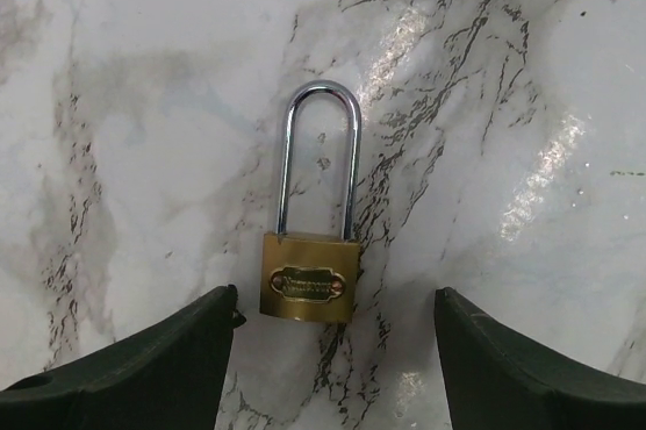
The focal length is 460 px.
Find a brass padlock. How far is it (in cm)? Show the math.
Location: (310, 269)
Opposite edges: (305, 319), (325, 81)
Size in pixels = sqrt((325 - 305)^2 + (319 - 81)^2) = 239 px
Actual size ≈ 7.5 cm
Distance from the camera = focal length * actual size / size in pixels = 460 * 7.5 / 239 = 14.4 cm
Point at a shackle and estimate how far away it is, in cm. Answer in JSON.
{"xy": [318, 87], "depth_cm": 14.2}
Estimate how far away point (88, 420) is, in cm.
6.7
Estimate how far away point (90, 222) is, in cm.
15.0
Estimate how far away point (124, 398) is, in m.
0.078
